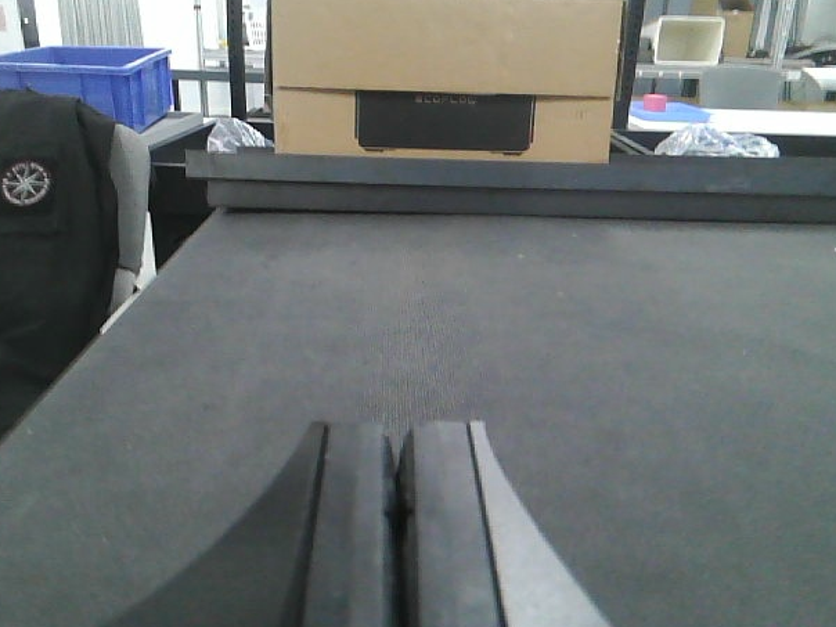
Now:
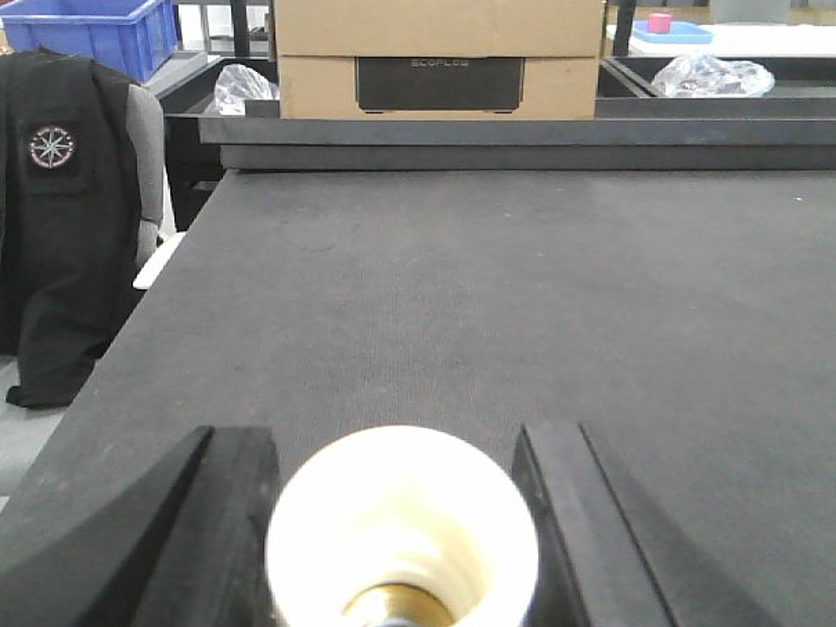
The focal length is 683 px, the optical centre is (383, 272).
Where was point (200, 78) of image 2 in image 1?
[193, 135]
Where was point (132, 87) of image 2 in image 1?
[118, 127]
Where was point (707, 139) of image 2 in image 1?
[731, 187]
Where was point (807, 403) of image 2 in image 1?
out of view
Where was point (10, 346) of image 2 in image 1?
out of view
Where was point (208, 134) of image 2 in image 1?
[194, 169]
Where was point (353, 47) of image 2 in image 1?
[354, 80]
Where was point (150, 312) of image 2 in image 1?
[109, 344]
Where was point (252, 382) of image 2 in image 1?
[223, 422]
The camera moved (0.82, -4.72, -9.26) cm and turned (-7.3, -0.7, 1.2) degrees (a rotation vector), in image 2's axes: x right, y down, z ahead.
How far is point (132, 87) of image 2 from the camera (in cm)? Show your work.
Same point in image 1: (118, 127)
Lens distortion: small
Corrected for the turn = (118, 127) rotated by (7.3, 0.7, -1.2) degrees = (114, 40)
Shift in y = 40 − 87 = -47 px
Pixels from centre = 40 − 272 = -232 px
Depth = (focal length × move down − pixels from centre × move ahead) ÷ shift = (683 × (-4.72) − (-232) × (-9.26)) ÷ (-47) = (-3223.76 − 2148.32) ÷ (-47) = -5372.08 ÷ (-47) = 114.3 cm
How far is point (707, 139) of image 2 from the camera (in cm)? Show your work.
Same point in image 1: (731, 187)
Lens distortion: small
Corrected for the turn = (731, 187) rotated by (7.3, 0.7, -1.2) degrees = (748, 88)
Shift in y = 88 − 139 = -51 px
Pixels from centre = 88 − 272 = -184 px
Depth = (focal length × move down − pixels from centre × move ahead) ÷ shift = (683 × (-4.72) − (-184) × (-9.26)) ÷ (-51) = (-3223.76 − 1703.84) ÷ (-51) = -4927.6 ÷ (-51) = 96.6 cm
